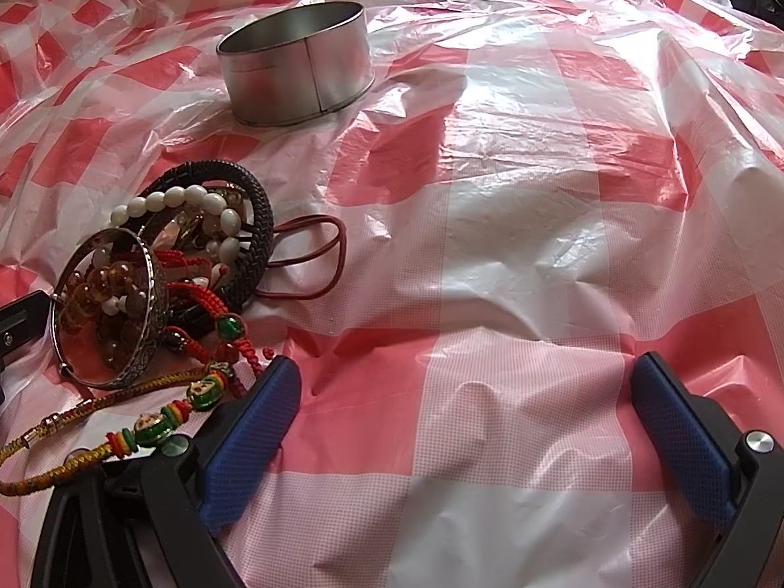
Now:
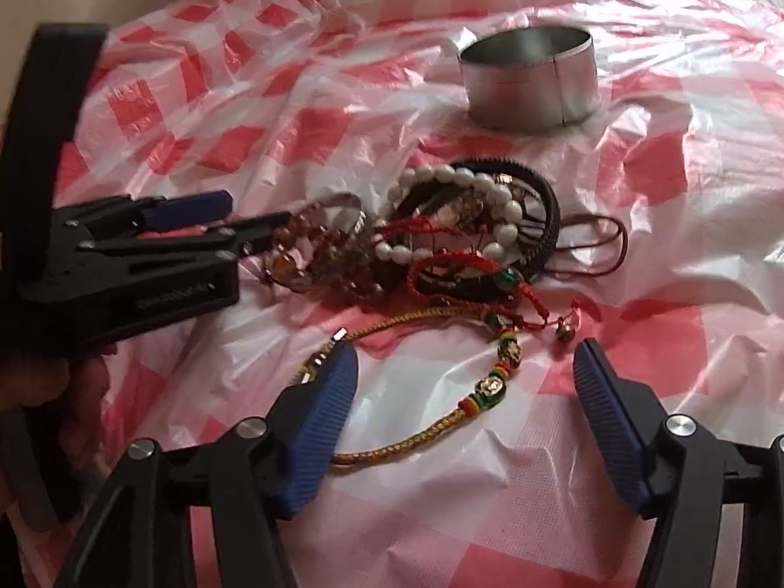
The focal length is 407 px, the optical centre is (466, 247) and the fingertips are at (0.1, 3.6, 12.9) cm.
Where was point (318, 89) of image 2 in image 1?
[88, 96]
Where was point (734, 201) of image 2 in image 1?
[497, 192]
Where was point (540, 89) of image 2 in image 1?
[293, 75]
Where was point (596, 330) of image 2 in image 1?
[310, 367]
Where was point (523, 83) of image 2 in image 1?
[272, 69]
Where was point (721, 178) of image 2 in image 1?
[483, 163]
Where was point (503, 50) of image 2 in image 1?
[270, 34]
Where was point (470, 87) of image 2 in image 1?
[227, 79]
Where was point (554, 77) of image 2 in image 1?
[307, 59]
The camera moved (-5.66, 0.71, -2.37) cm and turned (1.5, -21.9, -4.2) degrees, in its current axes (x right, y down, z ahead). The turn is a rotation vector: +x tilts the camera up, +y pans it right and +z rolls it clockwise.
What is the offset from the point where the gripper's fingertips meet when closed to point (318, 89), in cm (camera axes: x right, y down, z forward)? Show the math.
Same point in image 1: (88, 96)
Lens distortion: too large to triangulate
Depth ≈ 28.9 cm
Right of the camera ≈ -11.7 cm
Down from the camera ≈ -12.5 cm
Offset = (right, down, depth) - fingertips = (-11.7, -12.5, 28.9) - (0.1, 3.6, 12.9) = (-11.8, -16.1, 16.0) cm
Between the fingers? no
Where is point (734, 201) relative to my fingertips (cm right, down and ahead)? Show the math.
Same point in image 1: (497, 192)
Lens distortion: too large to triangulate
Depth ≈ 15.7 cm
Right of the camera ≈ 12.4 cm
Down from the camera ≈ -2.1 cm
Offset = (right, down, depth) - fingertips = (12.4, -2.1, 15.7) - (0.1, 3.6, 12.9) = (12.3, -5.7, 2.8) cm
Between the fingers? no
